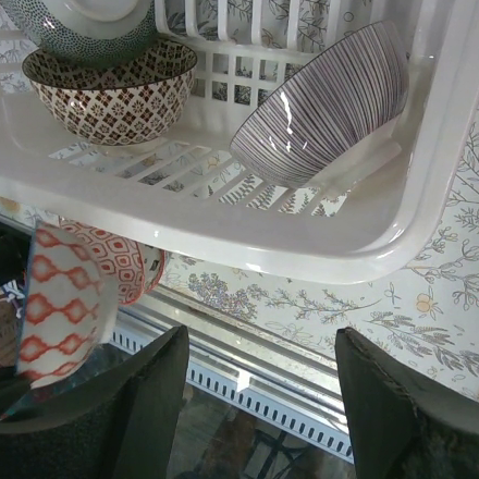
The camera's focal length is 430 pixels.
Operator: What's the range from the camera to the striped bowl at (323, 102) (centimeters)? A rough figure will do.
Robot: 20 cm.
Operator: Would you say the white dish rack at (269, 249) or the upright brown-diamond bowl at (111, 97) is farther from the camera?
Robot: The upright brown-diamond bowl.
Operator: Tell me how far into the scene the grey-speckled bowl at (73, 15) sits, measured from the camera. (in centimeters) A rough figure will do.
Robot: 25 cm.
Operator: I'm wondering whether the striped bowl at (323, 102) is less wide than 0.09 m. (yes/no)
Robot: Yes.
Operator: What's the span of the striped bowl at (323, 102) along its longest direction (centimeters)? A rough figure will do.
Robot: 10 cm.
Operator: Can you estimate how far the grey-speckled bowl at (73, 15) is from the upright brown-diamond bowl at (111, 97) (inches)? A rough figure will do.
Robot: 2 in.
